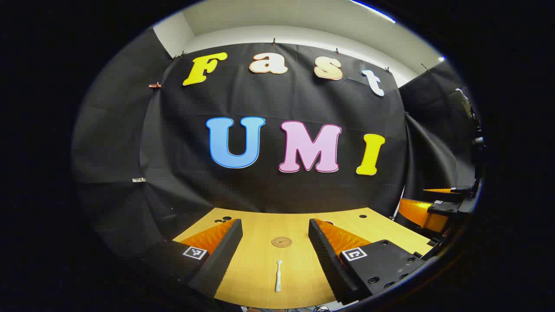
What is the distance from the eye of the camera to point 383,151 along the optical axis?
749mm

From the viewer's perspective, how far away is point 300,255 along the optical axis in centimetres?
40.3

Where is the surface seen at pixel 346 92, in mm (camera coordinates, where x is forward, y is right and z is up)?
(689, 434, 472)

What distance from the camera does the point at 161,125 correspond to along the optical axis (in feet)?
2.171

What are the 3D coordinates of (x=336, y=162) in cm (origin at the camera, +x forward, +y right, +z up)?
(76.8, 35.8, -1.8)

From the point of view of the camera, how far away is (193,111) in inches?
27.25

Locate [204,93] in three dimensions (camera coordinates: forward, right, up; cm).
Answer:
(68.0, -44.0, 46.1)

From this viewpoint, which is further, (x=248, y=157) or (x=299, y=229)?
(x=248, y=157)

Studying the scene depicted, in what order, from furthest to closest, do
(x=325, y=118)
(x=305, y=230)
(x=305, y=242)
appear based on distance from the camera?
(x=325, y=118) > (x=305, y=230) > (x=305, y=242)

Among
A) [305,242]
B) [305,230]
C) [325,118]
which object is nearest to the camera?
[305,242]

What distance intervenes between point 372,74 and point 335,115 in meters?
0.576

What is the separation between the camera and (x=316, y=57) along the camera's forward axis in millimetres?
661

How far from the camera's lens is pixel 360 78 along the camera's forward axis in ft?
2.227

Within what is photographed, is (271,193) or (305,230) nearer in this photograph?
(305,230)

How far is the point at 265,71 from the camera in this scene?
67.4 cm

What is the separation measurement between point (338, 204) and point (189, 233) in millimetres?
875

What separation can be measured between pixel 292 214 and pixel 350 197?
40.3cm

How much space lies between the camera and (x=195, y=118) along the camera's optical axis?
2.307ft

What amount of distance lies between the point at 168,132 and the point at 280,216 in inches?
37.17

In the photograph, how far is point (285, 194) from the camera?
806 millimetres

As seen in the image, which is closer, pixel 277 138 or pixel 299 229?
pixel 299 229

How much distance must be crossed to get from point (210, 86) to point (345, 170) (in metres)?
1.016

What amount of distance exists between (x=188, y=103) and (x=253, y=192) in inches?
30.03
